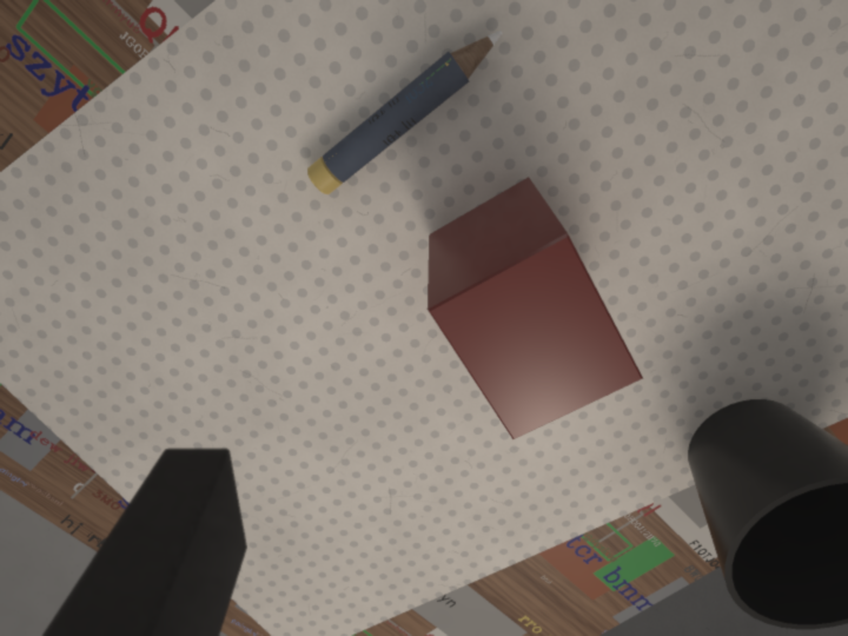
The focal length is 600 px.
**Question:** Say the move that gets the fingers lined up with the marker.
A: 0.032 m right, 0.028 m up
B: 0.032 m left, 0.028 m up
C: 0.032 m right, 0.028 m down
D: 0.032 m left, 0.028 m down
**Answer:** B

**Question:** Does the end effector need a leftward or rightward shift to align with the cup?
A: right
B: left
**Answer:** A

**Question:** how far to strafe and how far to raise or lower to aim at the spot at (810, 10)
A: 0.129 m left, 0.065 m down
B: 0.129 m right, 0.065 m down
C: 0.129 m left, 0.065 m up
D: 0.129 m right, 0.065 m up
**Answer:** D

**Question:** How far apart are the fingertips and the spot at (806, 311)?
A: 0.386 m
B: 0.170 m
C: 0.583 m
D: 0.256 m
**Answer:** D

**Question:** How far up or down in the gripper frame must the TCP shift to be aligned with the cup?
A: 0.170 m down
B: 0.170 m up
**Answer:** A

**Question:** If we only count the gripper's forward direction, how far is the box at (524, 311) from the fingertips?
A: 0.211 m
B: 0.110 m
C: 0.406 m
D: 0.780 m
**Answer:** B

